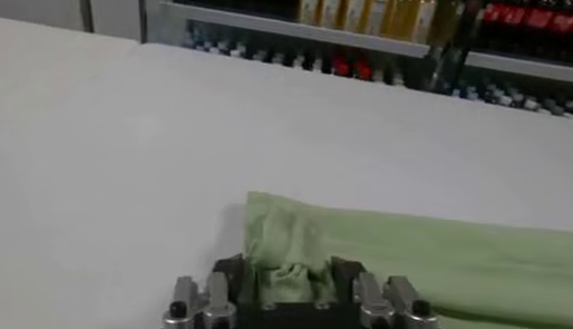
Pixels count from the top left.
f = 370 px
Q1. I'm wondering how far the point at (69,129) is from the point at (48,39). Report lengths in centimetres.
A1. 28.2 cm.

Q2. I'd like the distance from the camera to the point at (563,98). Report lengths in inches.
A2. 56.3 in.

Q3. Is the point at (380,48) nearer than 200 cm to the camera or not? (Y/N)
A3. Y.

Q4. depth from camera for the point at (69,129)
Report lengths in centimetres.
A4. 34.6 cm.

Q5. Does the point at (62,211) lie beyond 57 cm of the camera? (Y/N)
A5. N.

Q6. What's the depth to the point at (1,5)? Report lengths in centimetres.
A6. 184.4 cm.

